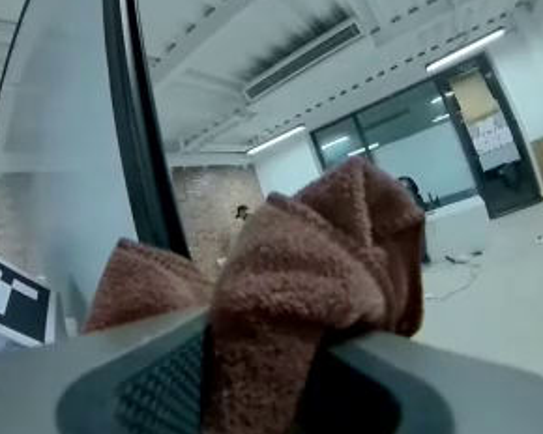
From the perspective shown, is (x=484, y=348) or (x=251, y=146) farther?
(x=251, y=146)

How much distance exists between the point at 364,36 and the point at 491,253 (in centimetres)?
271.5

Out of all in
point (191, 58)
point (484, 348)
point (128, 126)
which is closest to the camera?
point (128, 126)

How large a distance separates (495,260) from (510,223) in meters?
1.187

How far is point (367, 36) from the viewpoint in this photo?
86.20 inches

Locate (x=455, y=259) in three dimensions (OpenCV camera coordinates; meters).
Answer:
(2.189, 0.560, 3.094)

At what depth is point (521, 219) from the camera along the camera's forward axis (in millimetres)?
3187

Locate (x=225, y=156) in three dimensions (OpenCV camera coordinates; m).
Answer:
(-0.839, -1.100, 5.012)

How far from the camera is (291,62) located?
2480 mm

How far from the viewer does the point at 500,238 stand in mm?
3024

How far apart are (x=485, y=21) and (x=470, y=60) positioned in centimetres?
65.1

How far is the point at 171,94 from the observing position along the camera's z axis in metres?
2.799

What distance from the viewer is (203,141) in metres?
3.844

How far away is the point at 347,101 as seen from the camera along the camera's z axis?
440.8 centimetres

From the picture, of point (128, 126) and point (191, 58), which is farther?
point (191, 58)

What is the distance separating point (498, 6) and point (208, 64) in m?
3.865

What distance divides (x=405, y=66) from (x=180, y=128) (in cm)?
364.0

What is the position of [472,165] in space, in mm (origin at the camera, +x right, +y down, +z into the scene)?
(3133, -697, 3836)

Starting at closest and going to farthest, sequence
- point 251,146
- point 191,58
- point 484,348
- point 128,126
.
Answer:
1. point 128,126
2. point 484,348
3. point 191,58
4. point 251,146

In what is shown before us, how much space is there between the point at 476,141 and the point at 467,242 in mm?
1805

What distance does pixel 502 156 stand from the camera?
11.647 feet

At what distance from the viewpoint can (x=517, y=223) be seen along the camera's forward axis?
3.137 metres
